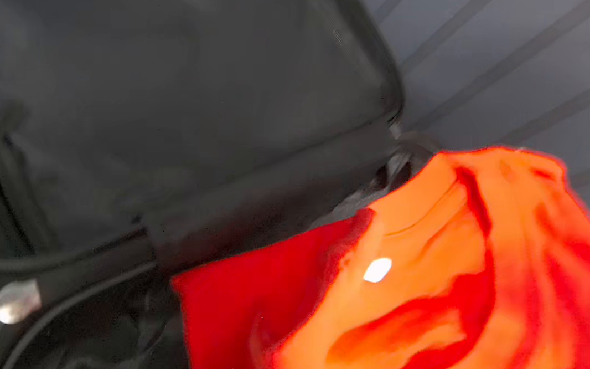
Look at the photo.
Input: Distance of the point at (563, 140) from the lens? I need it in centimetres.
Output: I'd estimate 33.0 centimetres.
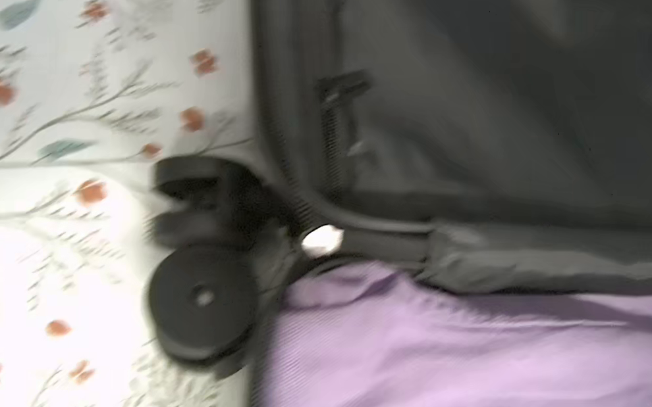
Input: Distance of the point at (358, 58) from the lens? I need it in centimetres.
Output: I'd estimate 23.7 centimetres.
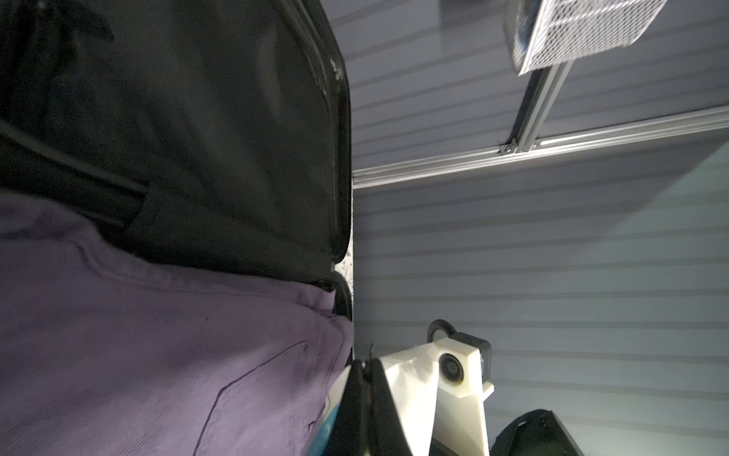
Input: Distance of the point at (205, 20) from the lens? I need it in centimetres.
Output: I'd estimate 19.8 centimetres.
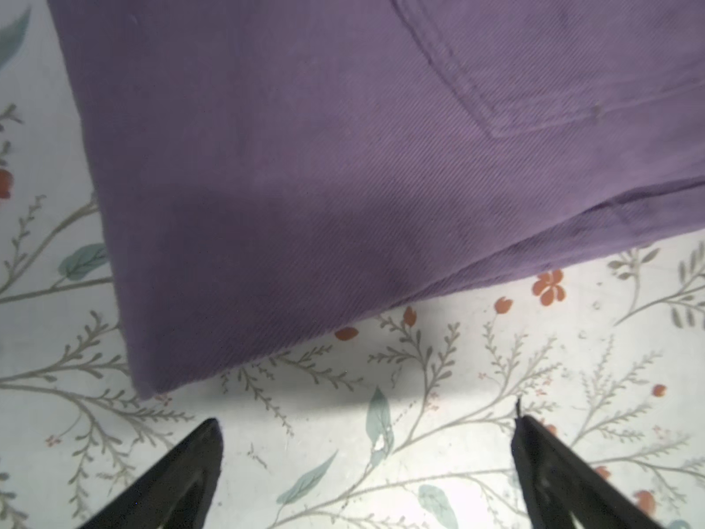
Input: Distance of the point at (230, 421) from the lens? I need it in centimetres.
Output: I'd estimate 12.0 centimetres.
